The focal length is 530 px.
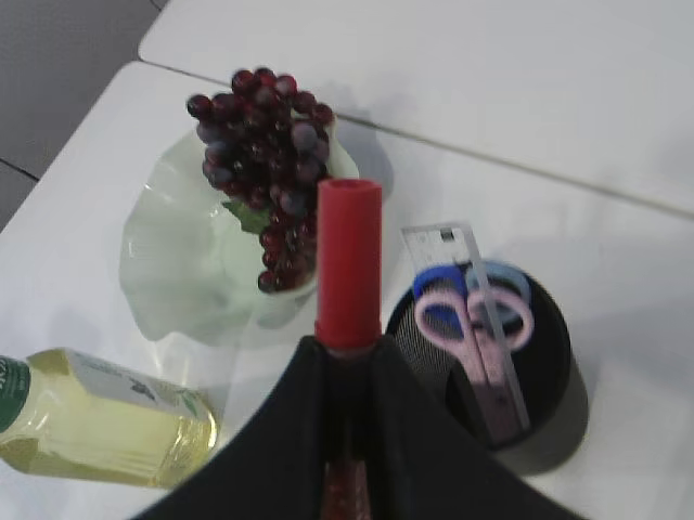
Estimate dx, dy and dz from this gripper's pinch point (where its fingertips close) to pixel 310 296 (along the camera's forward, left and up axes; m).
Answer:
(0.294, 0.029, -0.019)

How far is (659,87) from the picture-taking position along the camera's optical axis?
356mm

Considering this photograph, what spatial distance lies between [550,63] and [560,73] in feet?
0.04

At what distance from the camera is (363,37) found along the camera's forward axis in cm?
52.1

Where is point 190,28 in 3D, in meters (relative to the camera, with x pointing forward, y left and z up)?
(0.690, 0.205, 0.272)

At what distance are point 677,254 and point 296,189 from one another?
24.3cm

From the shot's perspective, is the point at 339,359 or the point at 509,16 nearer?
the point at 339,359

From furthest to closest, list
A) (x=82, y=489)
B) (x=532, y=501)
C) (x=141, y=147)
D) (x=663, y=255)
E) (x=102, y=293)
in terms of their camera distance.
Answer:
(x=141, y=147), (x=102, y=293), (x=82, y=489), (x=663, y=255), (x=532, y=501)

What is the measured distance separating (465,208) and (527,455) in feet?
0.61

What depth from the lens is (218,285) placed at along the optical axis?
0.46 m

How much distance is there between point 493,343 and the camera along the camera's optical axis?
23.9cm

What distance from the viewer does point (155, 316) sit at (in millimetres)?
415

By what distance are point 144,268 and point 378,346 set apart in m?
0.39

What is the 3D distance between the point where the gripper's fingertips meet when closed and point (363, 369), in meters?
0.02

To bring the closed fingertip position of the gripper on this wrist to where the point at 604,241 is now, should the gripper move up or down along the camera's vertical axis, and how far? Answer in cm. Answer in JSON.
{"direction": "up", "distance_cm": 2.4}

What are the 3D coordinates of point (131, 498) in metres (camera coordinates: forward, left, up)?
(0.407, 0.165, -0.197)

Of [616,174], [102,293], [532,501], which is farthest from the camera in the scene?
[102,293]

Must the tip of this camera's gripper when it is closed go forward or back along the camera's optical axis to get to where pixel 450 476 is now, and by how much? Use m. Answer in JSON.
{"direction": "back", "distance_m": 0.053}

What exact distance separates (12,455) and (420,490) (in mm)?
307

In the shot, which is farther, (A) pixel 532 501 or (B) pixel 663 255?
(B) pixel 663 255

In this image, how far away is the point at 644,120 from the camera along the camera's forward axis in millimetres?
351

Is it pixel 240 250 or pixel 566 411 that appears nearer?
pixel 566 411

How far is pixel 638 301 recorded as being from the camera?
1.008 ft

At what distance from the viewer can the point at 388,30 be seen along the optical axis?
509mm

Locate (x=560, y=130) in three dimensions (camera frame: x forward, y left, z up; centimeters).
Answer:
(37.7, -14.9, 7.7)

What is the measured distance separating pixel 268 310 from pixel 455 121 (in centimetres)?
21.2

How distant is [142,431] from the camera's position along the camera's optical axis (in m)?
0.34
